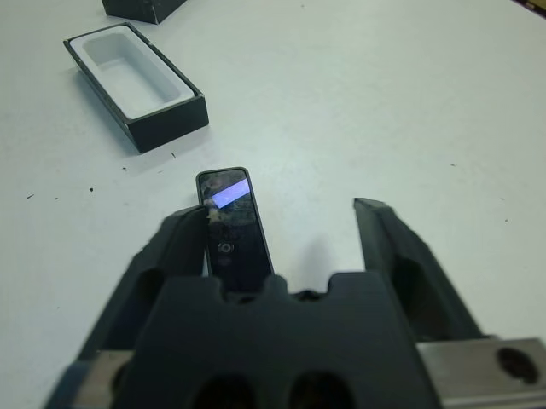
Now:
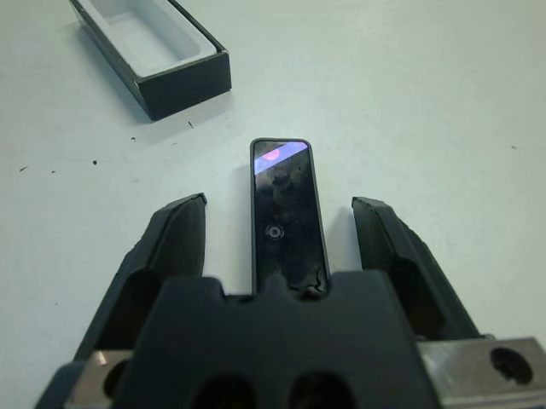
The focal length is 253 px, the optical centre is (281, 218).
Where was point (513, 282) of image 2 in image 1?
hidden
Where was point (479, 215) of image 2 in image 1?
hidden
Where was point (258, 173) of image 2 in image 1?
moved
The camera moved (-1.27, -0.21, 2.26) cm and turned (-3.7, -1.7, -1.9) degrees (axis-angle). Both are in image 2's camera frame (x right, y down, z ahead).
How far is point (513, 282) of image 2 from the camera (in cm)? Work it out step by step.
In image 1: hidden, so can't triangulate
Estimated depth ≈ 11.2 cm
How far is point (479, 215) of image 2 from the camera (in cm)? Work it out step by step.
In image 1: hidden, so can't triangulate
Estimated depth ≈ 12.5 cm
